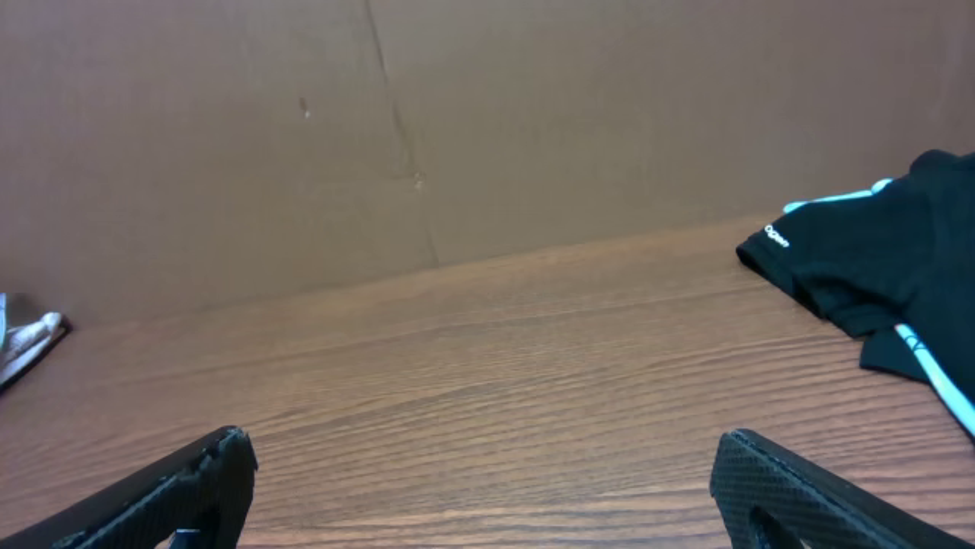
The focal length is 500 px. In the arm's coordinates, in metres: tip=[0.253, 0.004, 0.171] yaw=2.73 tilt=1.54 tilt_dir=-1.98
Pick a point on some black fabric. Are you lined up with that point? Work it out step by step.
Black fabric: pixel (875, 264)
Where the gripper would land, going straight down: below the image
Gap right in the image ~ 0.282 m
Gap up in the image ~ 0.279 m
Image right, in the arm's axes = (cos(yaw), sin(yaw)) = (cos(2.73), sin(2.73)) = (-0.916, 0.400)
Image up, in the arm's axes = (-sin(yaw), cos(yaw)) = (-0.400, -0.916)
Move = gap right * image right + gap up * image up = 0.282 * (-0.916, 0.400) + 0.279 * (-0.400, -0.916) = (-0.370, -0.143) m
Goal = tip + move = (0.253, 0.004) + (-0.370, -0.143) = (-0.117, -0.139) m
Distance to move = sqrt((-0.370)**2 + (-0.143)**2) = 0.397 m
Lined up (within 0.02 m)? 0.397 >= 0.02, so no
